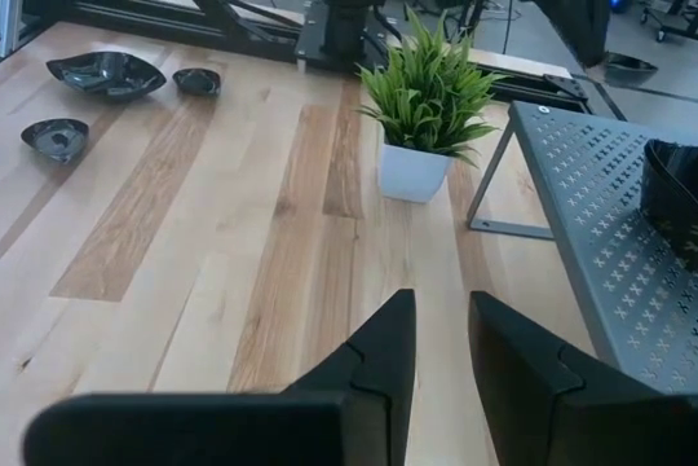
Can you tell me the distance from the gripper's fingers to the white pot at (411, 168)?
Around 30.3 cm to the white pot at (411, 168).
